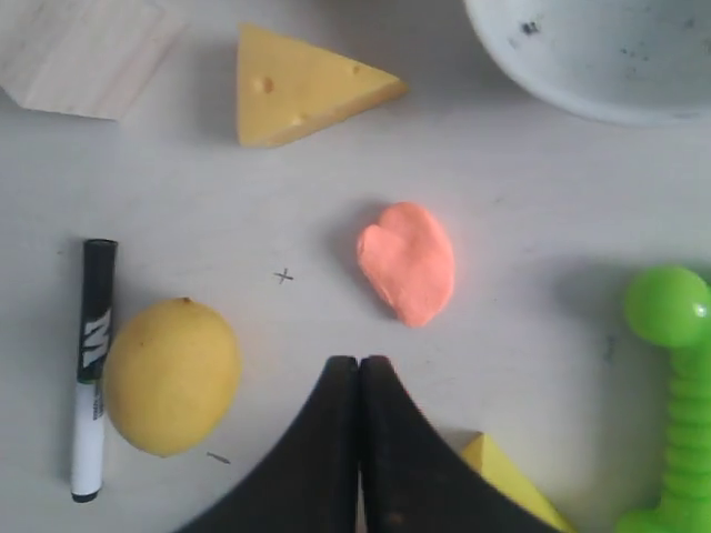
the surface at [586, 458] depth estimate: 246 mm.
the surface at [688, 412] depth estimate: 213 mm.
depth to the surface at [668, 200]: 227 mm.
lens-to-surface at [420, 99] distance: 249 mm.
